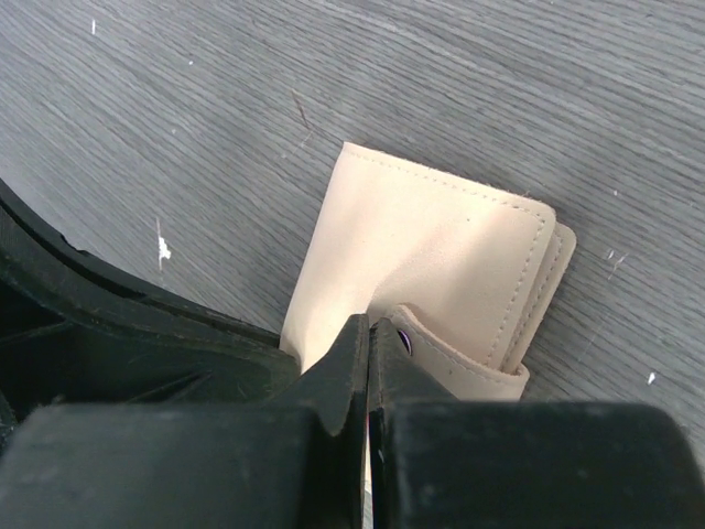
**Distance from camera to the spot at pixel (34, 322): does it exceed 5 centimetres?**
yes

**Of the spot at pixel (159, 331) and the spot at pixel (96, 64), which one is farther from the camera?**
the spot at pixel (96, 64)

**I'm checking: the spot at pixel (346, 269) further than 8 centimetres from the camera?**
yes

**Tell me the distance from the viewpoint to the spot at pixel (661, 203). I need it in centimetres.**
12.0 centimetres

**How far back from the lens is the spot at pixel (651, 27), in centimetres?**
12.1 centimetres

**Estimate the distance that separates the spot at pixel (159, 331) and the spot at pixel (641, 23). I need it in centimetres.**
15.1 centimetres

**What's the depth to the spot at pixel (641, 23), in centimetres?**
12.2 centimetres

